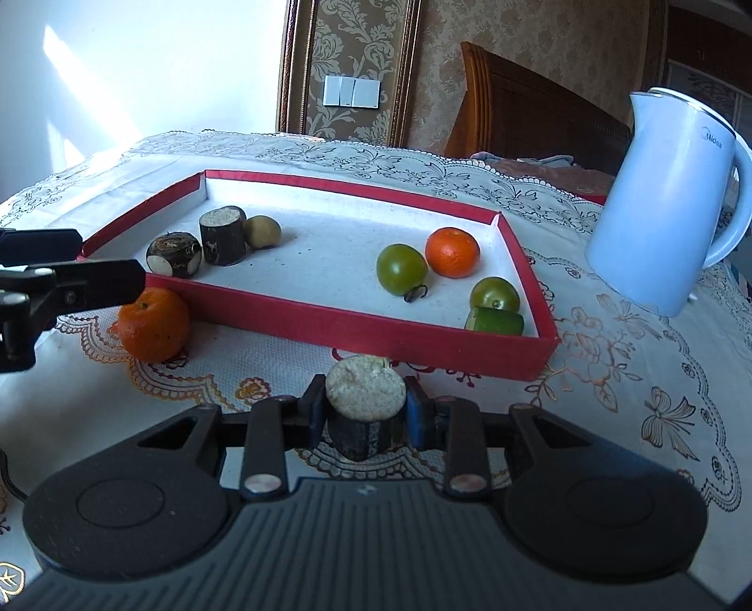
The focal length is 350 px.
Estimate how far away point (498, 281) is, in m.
0.21
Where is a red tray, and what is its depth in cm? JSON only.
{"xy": [376, 329], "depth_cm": 17.8}
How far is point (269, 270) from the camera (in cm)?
25.1
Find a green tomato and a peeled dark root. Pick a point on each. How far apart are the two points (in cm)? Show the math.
Green tomato: at (402, 269), depth ≈ 22.3 cm
Peeled dark root: at (174, 255), depth ≈ 21.5 cm
Difference in the image plane ≈ 15.5 cm
Depth difference = 22.3 - 21.5 = 0.8 cm
Distance = √(difference in the image plane² + depth difference²) = √(15.5² + 0.8²) = 15.5 cm
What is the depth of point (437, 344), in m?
0.18
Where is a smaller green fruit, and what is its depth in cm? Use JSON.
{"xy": [495, 293], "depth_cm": 20.9}
